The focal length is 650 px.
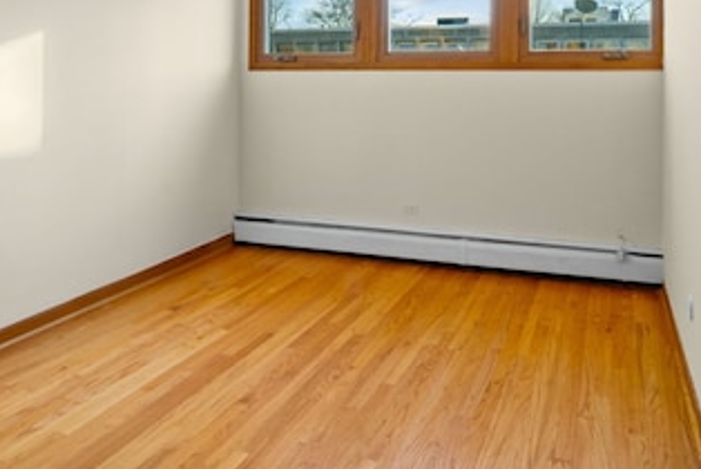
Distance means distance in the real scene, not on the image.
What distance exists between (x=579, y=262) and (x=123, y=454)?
9.93 feet

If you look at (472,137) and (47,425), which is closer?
(47,425)

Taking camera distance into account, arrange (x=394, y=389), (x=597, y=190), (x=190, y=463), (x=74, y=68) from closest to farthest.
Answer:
1. (x=190, y=463)
2. (x=394, y=389)
3. (x=74, y=68)
4. (x=597, y=190)

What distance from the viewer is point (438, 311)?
383 centimetres

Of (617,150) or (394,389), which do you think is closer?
(394,389)

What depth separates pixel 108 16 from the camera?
12.5ft

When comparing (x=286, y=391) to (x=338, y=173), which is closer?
(x=286, y=391)

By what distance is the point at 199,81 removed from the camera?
4727 millimetres

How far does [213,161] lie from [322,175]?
838mm

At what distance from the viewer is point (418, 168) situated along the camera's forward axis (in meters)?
4.76

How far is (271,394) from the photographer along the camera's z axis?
287 centimetres

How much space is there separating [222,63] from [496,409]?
3415mm

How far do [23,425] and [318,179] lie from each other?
2857 millimetres

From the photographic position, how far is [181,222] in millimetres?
4704

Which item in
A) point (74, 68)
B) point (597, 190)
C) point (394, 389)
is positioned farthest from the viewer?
point (597, 190)

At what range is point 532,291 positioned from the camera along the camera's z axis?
13.7ft

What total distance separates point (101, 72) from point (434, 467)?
9.48ft

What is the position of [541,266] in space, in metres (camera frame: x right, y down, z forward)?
(1.29, 0.20, 4.43)

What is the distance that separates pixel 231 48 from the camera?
16.6 feet

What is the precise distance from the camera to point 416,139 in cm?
472

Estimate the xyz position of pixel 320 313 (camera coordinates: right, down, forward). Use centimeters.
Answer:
(-16, 43, 381)

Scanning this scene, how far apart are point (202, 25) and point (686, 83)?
330cm

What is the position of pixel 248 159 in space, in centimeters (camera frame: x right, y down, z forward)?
(-81, -62, 528)
